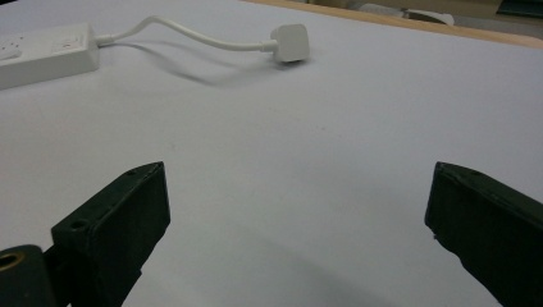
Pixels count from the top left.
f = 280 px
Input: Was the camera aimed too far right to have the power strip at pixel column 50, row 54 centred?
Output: yes
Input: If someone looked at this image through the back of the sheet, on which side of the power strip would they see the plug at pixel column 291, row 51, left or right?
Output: left
